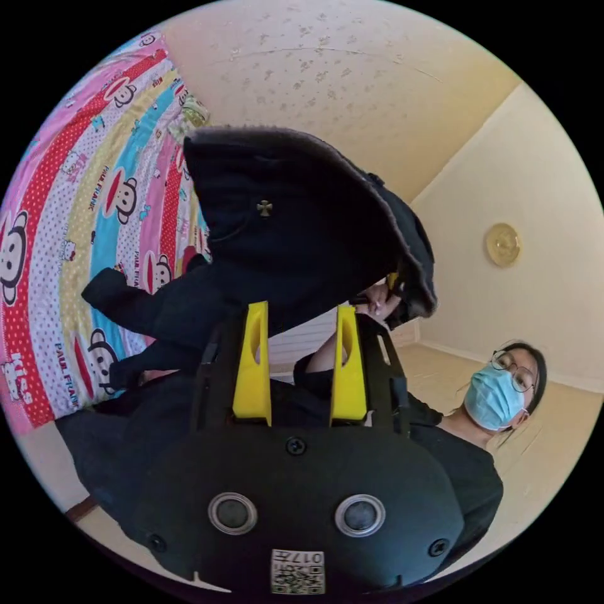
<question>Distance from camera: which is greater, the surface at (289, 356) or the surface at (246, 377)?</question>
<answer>the surface at (289, 356)</answer>
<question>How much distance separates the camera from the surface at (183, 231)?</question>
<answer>686mm</answer>
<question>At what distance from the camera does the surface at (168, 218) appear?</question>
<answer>576mm</answer>
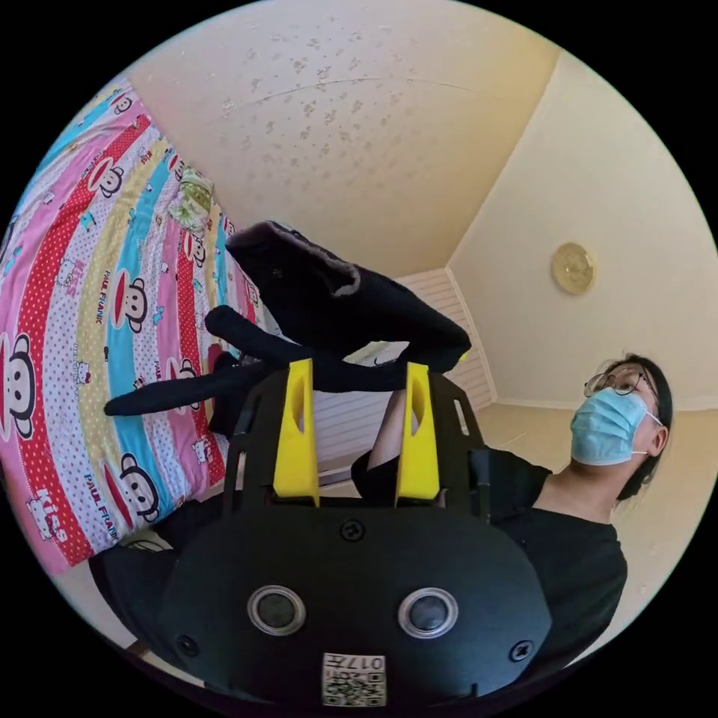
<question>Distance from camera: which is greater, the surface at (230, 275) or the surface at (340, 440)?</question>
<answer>the surface at (340, 440)</answer>
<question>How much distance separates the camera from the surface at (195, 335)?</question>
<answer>681mm</answer>
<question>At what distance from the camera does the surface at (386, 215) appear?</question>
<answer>1532mm</answer>
